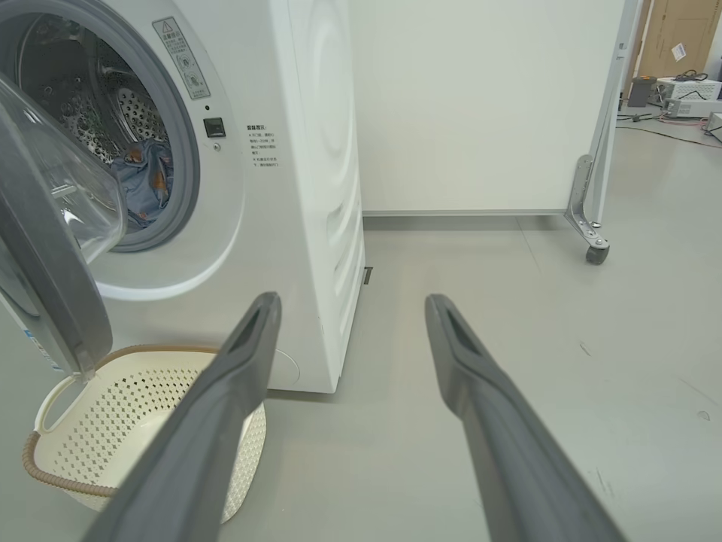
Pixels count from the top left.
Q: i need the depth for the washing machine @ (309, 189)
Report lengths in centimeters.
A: approx. 45.4 centimeters
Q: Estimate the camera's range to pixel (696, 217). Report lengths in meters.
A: approx. 1.146 meters
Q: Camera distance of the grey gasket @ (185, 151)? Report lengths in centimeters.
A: approx. 42.1 centimeters
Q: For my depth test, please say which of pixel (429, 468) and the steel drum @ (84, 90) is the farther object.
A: the steel drum @ (84, 90)
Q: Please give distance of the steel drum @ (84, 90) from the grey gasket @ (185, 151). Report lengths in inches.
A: approx. 18.0 inches
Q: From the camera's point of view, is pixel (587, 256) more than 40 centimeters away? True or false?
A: true
